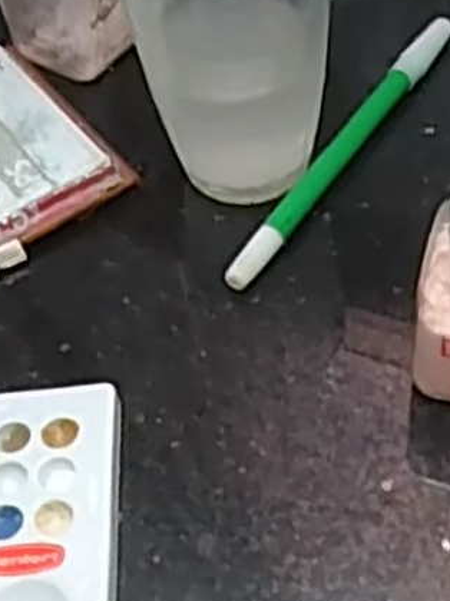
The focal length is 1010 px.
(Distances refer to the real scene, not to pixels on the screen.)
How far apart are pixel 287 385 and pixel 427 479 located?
0.052 m

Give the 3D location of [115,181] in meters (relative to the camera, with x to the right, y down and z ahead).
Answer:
(-0.037, -0.040, 0.355)

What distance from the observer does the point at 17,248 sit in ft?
1.124

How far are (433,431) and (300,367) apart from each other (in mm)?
45

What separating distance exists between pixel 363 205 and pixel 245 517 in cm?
12.3

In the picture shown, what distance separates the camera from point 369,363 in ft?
1.000

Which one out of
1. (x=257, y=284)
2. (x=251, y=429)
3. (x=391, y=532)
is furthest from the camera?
(x=257, y=284)

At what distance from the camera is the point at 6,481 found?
28.0 centimetres

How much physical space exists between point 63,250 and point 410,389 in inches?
5.01

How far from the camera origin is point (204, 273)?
0.336m

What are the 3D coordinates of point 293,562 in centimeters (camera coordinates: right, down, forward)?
(1.8, 7.0, 26.6)

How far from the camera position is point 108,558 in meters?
0.261

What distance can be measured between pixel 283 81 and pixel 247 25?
0.070 feet

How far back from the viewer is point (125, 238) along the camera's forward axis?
1.147 feet

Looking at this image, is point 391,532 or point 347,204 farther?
point 347,204

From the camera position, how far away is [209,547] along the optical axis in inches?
10.72

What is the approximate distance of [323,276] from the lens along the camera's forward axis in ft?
1.082

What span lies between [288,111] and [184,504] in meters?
0.130

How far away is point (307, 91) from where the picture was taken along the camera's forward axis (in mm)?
330

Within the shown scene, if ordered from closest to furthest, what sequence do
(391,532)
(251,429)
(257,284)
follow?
(391,532), (251,429), (257,284)

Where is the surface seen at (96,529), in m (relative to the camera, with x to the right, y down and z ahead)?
(-0.034, 0.061, 0.266)

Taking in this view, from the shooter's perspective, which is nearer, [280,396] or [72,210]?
[280,396]
